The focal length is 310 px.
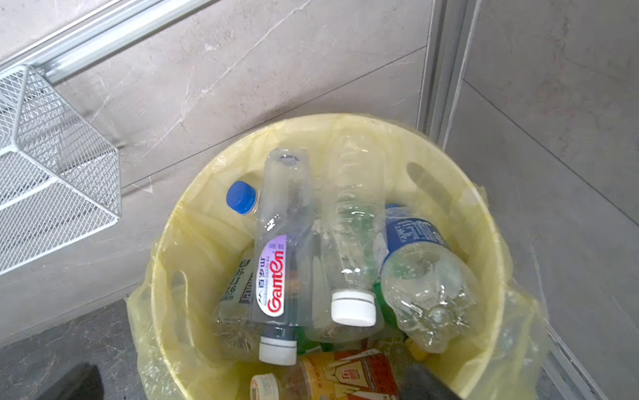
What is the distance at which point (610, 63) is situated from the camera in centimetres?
31.2

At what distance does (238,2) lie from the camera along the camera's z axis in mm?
313

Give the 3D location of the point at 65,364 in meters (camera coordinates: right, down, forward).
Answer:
(-0.487, 0.298, 0.508)

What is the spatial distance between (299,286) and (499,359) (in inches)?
5.84

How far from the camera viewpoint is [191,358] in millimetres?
219

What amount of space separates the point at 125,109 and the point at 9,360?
613 millimetres

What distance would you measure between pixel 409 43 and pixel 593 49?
17.8cm

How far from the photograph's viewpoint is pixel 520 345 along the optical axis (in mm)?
192

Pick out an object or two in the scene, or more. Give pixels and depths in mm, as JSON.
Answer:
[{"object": "blue-labelled bottle", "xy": [410, 234], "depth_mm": 268}, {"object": "blue cap", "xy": [242, 197], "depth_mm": 323}, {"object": "white cap", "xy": [278, 351], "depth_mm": 249}, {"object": "orange-labelled bottle", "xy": [345, 396], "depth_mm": 277}]

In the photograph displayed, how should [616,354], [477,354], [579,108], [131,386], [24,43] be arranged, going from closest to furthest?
[477,354], [24,43], [579,108], [616,354], [131,386]

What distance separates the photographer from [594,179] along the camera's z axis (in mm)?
370

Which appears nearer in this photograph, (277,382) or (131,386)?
(277,382)

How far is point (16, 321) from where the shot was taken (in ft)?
1.764

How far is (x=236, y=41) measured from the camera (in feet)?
1.112

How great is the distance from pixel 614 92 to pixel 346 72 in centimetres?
24.4

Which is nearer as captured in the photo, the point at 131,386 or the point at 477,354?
the point at 477,354

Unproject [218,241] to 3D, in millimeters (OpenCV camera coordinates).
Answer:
(-119, 45, 345)

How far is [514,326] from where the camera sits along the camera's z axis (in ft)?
0.646
